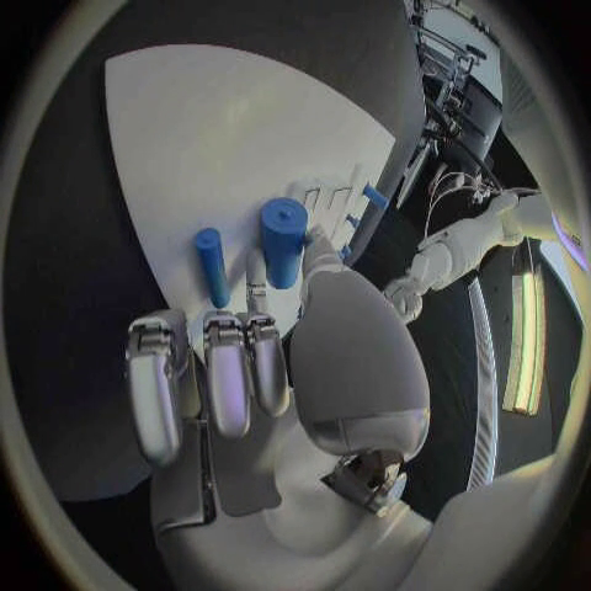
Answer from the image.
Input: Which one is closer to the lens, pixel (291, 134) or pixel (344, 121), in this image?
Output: pixel (291, 134)
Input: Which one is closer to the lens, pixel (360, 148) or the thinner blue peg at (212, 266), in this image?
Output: the thinner blue peg at (212, 266)
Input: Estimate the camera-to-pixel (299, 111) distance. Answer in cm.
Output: about 8.2 cm
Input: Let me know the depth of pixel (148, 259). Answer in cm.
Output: about 6.6 cm
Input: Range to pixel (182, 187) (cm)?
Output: about 6.3 cm
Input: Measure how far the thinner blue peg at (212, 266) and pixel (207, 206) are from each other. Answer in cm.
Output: about 2.8 cm
